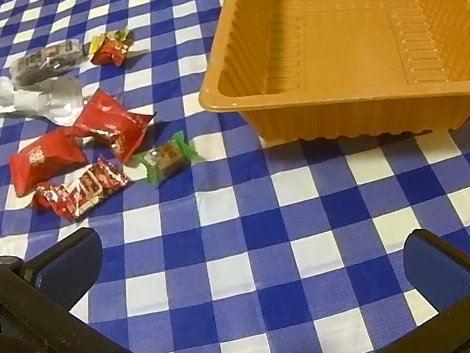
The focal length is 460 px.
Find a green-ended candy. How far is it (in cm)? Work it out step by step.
Position in the image: (167, 158)
Endpoints: (145, 170), (193, 144)
Apparent size = √((193 − 145)² + (170 − 144)²) = 55 px
True size ≈ 4.0 cm
Depth = focal length × true size / apparent size = 460 × 4.0 / 55 = 33.5 cm
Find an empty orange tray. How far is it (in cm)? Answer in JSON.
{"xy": [353, 103], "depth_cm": 29.4}
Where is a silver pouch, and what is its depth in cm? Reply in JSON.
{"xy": [42, 100], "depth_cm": 41.1}
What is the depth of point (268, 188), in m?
0.318
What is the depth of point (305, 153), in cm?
33.4
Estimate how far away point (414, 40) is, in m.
0.411
